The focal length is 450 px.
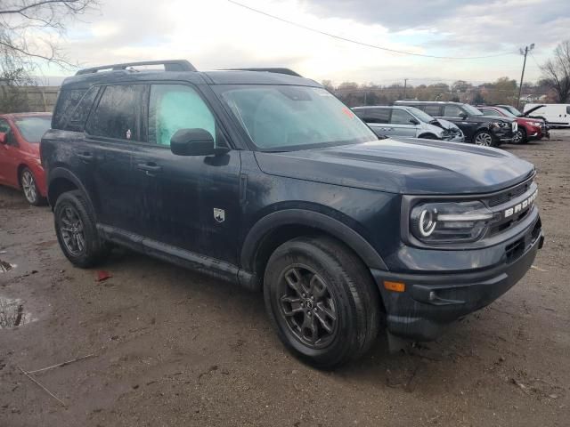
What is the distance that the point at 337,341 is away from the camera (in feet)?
9.08

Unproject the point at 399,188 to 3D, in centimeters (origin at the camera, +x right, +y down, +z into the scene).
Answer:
(62, -14, 245)

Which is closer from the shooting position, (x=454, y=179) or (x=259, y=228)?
(x=454, y=179)

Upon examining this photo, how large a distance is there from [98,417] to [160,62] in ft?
9.44

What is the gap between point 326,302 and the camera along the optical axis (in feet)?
9.37

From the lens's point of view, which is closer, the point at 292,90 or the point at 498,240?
the point at 498,240

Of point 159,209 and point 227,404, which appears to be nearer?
point 227,404

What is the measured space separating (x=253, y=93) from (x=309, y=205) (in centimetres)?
128

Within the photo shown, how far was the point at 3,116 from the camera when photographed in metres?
8.67

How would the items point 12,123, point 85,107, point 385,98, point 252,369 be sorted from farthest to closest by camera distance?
1. point 385,98
2. point 12,123
3. point 85,107
4. point 252,369

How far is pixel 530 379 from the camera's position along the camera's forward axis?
9.30 feet

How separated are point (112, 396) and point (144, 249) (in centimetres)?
150

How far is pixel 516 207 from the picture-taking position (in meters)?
2.78

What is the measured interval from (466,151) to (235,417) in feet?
7.87

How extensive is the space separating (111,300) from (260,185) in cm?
204

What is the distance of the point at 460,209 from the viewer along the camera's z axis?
8.14 feet

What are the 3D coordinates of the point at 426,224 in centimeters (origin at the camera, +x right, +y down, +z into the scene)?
(76, 6, 245)

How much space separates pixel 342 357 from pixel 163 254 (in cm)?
181

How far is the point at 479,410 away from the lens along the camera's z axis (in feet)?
8.42

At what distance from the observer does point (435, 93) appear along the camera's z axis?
44531mm

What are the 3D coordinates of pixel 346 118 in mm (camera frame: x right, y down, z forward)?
(547, -850, 4078)

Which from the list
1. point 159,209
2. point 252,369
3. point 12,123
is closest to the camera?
point 252,369

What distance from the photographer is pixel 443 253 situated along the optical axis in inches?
95.5
